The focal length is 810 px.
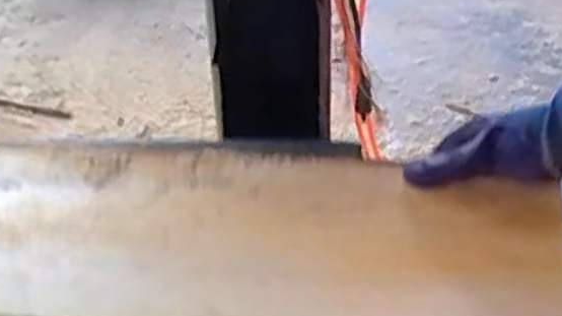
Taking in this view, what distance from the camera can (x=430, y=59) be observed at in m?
2.742

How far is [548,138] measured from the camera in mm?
556

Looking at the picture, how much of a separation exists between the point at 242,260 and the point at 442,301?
145 millimetres

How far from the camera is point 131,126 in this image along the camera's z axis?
260.7cm

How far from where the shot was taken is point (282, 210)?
2.001ft

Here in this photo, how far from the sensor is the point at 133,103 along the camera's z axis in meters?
2.739

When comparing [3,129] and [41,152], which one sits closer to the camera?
[41,152]

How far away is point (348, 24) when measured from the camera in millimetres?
1015

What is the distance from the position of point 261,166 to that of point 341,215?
8.6cm

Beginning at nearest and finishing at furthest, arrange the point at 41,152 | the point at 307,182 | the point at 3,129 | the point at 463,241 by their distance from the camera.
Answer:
1. the point at 463,241
2. the point at 307,182
3. the point at 41,152
4. the point at 3,129

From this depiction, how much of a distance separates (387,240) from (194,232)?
14.0 centimetres

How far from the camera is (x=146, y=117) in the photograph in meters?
2.666

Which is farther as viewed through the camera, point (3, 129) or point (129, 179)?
point (3, 129)

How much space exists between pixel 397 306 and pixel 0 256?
288mm

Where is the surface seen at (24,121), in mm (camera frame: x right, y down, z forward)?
(-844, -118, 2781)

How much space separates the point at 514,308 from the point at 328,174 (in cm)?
20.2

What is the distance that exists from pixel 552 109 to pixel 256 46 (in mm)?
522

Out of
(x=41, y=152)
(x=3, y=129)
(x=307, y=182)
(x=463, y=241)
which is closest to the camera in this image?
(x=463, y=241)

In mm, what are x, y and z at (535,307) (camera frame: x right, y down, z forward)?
(160, 93, 497)

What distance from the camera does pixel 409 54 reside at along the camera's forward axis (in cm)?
288.5

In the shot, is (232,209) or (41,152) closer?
(232,209)

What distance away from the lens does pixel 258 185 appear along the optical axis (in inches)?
24.88

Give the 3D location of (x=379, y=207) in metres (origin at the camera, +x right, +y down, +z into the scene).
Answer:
(0.074, 0.037, 0.604)
